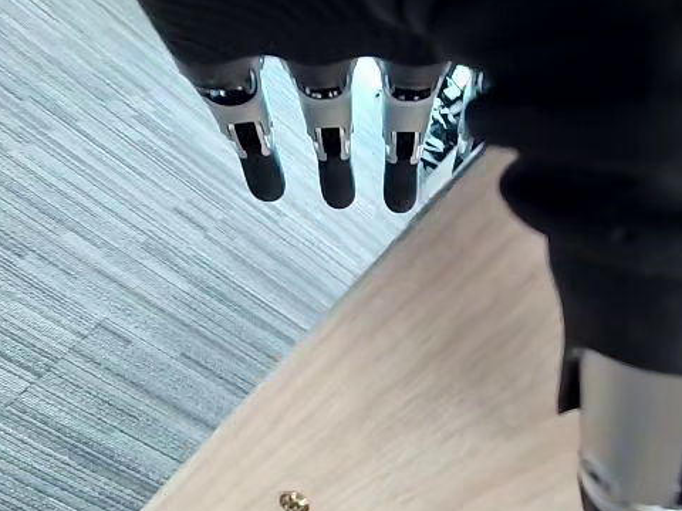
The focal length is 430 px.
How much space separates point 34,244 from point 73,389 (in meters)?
0.322

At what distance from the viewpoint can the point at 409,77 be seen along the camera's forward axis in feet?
0.419

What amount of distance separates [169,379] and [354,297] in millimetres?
887

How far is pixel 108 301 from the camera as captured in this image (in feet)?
2.985

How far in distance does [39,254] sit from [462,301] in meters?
1.011

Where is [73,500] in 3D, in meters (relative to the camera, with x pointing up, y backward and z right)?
(-0.349, -0.633, -0.377)

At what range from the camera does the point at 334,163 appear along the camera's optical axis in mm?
200

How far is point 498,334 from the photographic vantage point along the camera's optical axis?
69 mm

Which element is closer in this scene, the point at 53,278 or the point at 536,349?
the point at 536,349

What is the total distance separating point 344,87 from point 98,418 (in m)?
0.780

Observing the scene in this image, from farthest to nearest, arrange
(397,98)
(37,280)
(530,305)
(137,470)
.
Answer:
(37,280)
(137,470)
(397,98)
(530,305)

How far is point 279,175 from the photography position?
19.8 cm

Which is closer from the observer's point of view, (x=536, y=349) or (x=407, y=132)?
(x=536, y=349)

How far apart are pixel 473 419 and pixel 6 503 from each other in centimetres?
74.6

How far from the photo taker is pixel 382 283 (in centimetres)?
7.5

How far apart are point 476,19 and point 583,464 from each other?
2.44 inches

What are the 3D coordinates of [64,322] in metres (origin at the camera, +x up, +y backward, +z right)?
(-0.123, -0.821, -0.490)

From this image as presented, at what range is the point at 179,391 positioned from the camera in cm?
86.2

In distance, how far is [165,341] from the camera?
3.023 feet

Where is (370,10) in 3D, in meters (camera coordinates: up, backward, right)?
(0.035, -0.065, 0.005)

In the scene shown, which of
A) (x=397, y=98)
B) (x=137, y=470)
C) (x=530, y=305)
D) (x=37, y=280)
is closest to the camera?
(x=530, y=305)

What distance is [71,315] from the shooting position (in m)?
0.839

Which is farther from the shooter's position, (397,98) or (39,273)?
(39,273)
